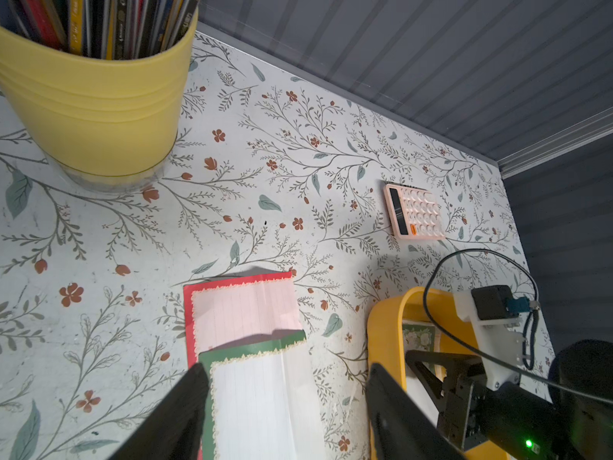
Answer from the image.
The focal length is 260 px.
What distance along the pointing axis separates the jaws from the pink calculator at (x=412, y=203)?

336 millimeters

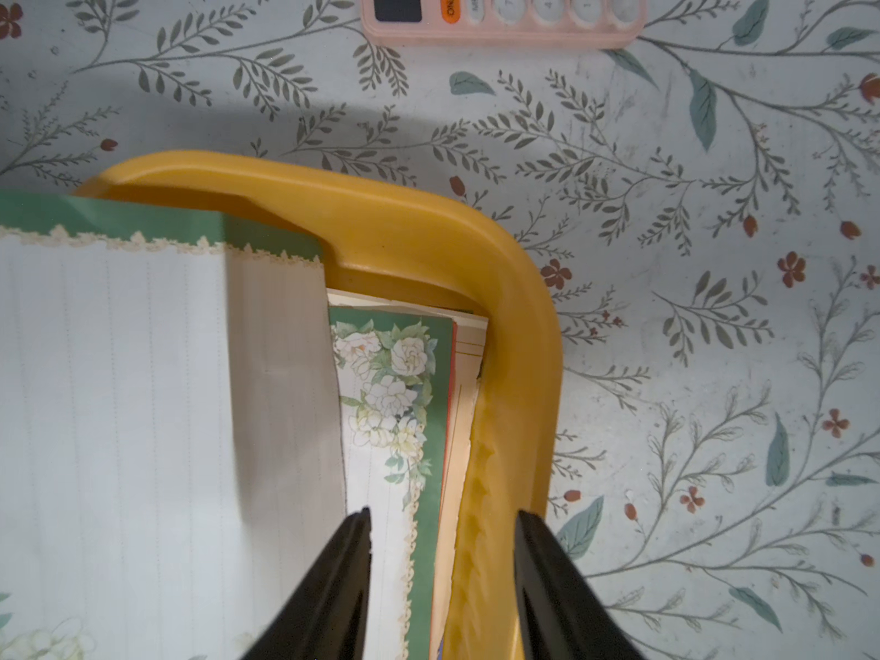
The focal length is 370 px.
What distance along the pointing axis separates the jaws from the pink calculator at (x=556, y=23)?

159 millimeters

